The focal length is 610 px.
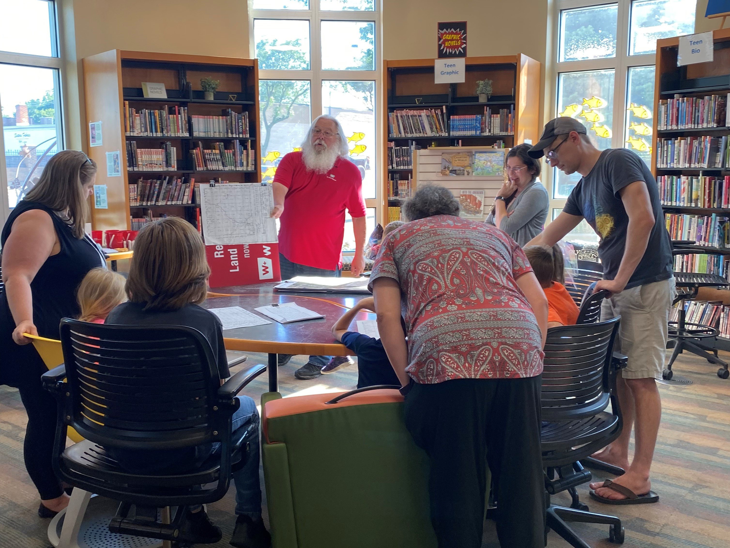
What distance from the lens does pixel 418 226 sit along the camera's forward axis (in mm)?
1685

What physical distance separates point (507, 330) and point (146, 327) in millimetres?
904

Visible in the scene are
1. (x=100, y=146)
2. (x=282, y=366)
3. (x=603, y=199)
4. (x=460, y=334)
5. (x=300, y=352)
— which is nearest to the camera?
(x=460, y=334)

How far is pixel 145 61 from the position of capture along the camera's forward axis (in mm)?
5883

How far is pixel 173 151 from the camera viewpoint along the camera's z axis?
6.00m

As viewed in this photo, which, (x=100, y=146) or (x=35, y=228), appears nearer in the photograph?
(x=35, y=228)

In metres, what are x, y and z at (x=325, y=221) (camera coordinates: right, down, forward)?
(-0.24, -0.33, 3.79)

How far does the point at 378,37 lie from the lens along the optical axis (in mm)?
6730

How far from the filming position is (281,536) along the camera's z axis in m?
1.57

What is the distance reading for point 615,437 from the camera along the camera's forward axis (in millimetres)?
2029

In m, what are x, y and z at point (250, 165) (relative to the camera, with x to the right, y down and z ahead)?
(-1.17, -1.11, 6.28)

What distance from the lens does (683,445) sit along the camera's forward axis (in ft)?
10.1

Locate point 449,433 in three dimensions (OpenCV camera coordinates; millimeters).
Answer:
(210, 396, 1516)

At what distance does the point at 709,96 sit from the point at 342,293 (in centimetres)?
384

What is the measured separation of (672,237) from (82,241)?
4.70 metres

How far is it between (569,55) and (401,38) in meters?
1.77

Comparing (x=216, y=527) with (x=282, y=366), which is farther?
(x=282, y=366)

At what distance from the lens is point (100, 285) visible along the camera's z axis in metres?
2.15

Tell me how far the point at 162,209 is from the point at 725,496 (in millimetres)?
5324

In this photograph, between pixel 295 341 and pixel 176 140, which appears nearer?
pixel 295 341

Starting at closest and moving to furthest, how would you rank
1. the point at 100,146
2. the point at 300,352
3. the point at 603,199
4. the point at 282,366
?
1. the point at 300,352
2. the point at 603,199
3. the point at 282,366
4. the point at 100,146

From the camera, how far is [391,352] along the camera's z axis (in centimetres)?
167

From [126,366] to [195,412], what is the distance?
0.22 metres
